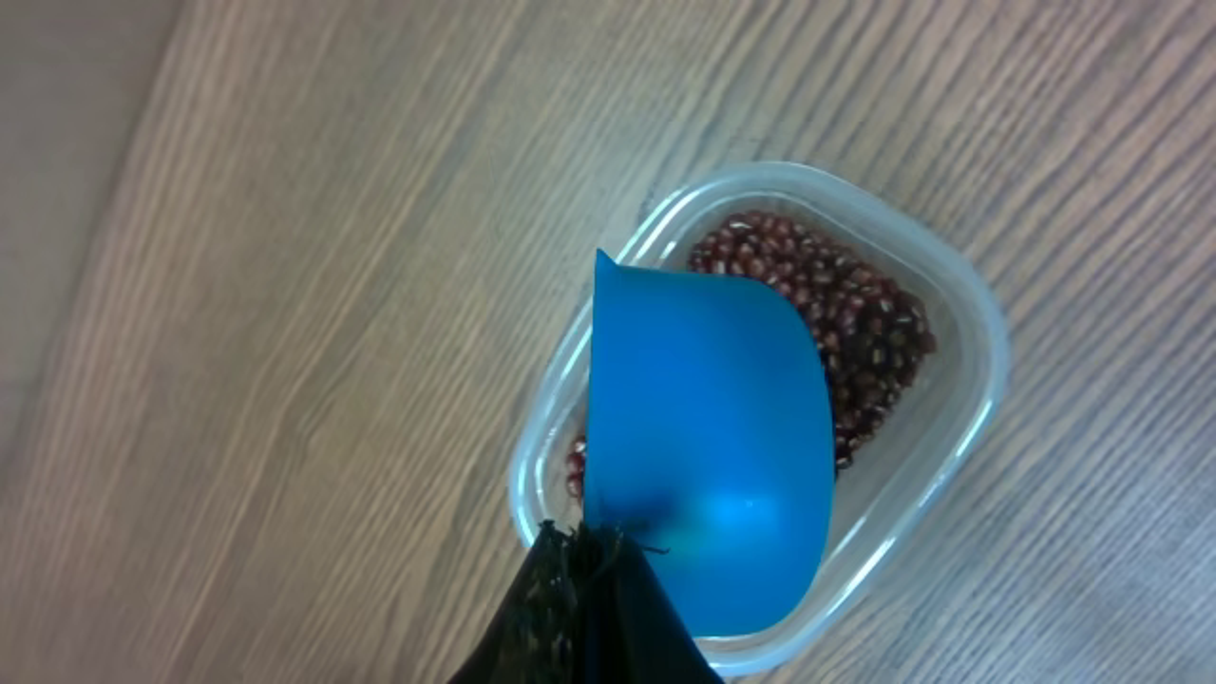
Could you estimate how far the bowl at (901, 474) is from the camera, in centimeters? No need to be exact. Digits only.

19

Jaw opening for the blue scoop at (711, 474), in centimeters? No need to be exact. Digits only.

4

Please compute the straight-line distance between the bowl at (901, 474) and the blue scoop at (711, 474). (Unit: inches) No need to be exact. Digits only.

5

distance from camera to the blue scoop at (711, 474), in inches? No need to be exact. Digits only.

4

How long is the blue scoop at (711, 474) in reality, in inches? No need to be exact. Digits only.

3

